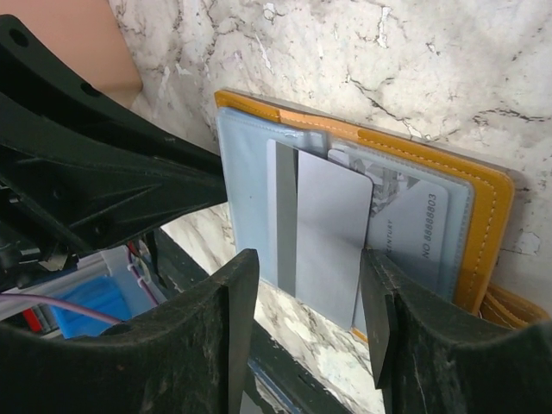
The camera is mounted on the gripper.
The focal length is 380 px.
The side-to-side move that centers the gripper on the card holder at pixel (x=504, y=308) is 6.4 cm right.
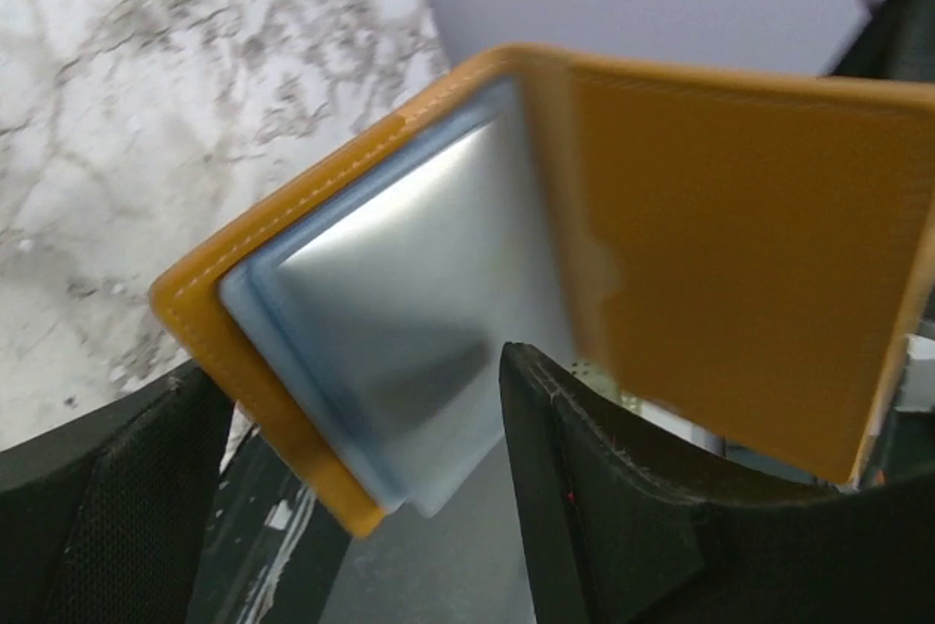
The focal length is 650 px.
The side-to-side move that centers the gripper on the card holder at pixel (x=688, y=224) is 6.5 cm right.
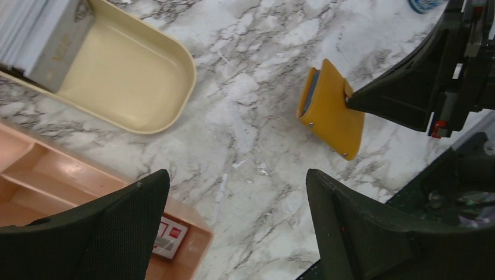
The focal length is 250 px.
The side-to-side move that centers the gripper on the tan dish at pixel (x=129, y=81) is 12.1 cm left.
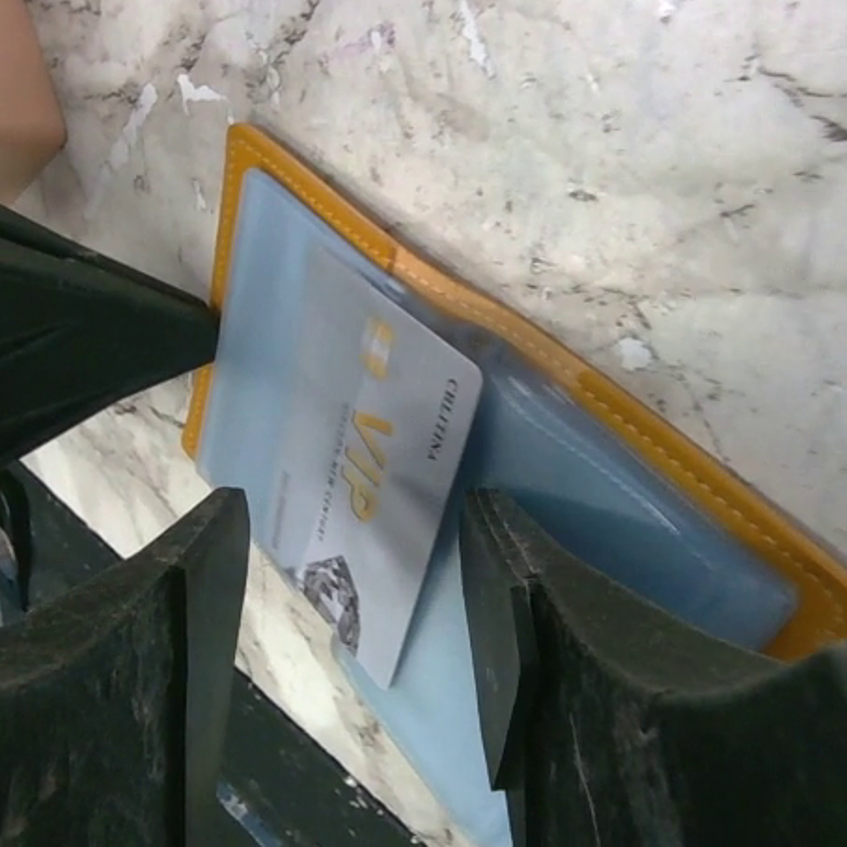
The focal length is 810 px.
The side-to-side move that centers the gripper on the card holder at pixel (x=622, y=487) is 4.3 cm right.
